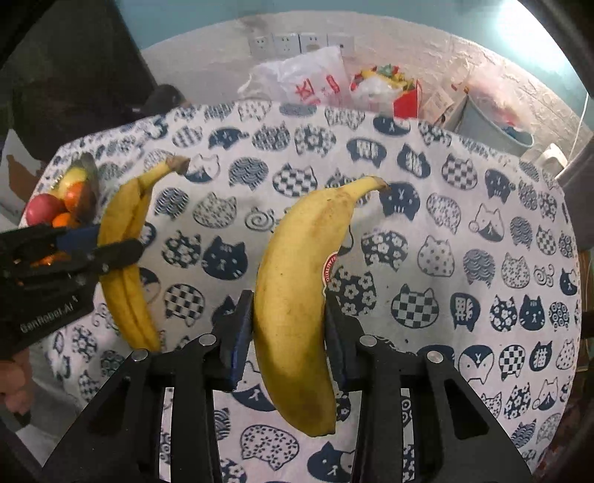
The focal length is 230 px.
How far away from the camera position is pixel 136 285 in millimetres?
144

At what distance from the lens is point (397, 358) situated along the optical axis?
0.065m

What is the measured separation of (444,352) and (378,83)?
547mm

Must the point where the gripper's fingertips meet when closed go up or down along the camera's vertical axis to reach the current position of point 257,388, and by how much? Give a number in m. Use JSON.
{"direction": "down", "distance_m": 0.072}

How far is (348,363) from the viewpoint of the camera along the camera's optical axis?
69mm

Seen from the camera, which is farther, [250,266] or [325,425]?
[250,266]

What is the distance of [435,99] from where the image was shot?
0.471 meters

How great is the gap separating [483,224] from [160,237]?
0.316 meters

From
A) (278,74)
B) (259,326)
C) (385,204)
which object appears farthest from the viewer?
(278,74)

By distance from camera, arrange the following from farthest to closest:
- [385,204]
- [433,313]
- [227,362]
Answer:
[385,204]
[433,313]
[227,362]

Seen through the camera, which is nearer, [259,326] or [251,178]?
[259,326]

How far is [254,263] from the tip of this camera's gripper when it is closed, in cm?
6.4

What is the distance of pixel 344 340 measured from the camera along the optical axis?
3.11 inches

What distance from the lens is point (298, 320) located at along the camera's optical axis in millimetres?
93

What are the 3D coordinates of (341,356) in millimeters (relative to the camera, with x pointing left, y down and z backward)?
(-19, 41, -73)

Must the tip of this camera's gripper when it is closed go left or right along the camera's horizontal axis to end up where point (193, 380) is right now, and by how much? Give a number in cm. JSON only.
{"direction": "left", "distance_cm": 3.0}

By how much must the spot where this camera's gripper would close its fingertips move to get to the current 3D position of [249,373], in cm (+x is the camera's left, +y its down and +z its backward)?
(2.9, 6.1, -1.9)

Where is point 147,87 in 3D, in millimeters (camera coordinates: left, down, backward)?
(606, -665, -690)

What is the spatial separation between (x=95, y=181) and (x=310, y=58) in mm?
607

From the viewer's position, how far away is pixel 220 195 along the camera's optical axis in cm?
21.0

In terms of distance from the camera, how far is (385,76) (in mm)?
454

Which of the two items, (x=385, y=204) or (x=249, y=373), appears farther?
(x=385, y=204)

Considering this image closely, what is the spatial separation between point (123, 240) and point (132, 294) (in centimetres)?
4.1

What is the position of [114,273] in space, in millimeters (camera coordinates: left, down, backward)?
(123, 23, -128)

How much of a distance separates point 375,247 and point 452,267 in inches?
2.90

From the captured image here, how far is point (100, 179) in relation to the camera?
0.277 m

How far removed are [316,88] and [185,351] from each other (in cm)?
66.1
